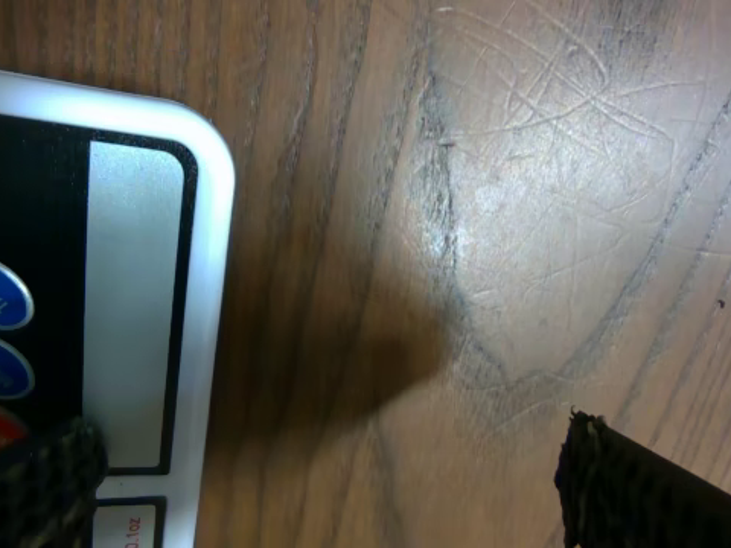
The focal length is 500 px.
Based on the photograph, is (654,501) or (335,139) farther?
(335,139)

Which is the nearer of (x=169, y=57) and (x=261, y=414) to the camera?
(x=169, y=57)

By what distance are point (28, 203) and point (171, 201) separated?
0.022 m

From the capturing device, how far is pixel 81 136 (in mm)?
74

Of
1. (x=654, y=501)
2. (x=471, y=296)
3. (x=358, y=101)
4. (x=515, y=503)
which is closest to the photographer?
(x=654, y=501)

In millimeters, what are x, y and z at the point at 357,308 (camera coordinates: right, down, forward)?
(-2, 8, 114)

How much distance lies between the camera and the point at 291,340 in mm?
113

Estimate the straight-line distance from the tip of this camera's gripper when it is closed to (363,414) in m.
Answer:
0.029

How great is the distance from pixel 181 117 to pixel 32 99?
22 millimetres

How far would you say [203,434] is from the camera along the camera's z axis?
0.332 feet

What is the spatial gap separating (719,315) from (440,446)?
0.276 ft

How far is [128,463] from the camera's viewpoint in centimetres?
9.6

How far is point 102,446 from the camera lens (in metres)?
0.093

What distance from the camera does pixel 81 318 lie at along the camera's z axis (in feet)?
0.273

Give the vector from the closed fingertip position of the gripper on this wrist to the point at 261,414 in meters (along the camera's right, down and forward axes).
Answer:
(-0.018, 0.000, 0.022)

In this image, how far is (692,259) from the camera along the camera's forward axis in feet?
0.433

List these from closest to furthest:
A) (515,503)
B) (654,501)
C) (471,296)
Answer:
(654,501)
(471,296)
(515,503)

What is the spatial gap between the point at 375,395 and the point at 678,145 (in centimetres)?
9.3

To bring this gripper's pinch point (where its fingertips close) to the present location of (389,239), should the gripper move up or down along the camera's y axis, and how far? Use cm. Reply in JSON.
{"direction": "up", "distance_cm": 4.1}

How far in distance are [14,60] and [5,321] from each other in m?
0.046

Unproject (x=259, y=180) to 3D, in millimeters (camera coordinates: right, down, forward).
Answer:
(-22, -19, 100)

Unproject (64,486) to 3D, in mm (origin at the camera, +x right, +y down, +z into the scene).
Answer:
(-54, 38, 85)

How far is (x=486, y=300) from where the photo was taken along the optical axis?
12.1 cm

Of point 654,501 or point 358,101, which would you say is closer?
point 654,501

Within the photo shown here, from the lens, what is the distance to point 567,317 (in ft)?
0.422

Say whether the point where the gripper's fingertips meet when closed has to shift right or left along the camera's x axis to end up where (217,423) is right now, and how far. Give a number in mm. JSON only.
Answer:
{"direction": "left", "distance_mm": 28}

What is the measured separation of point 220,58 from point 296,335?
0.060 meters
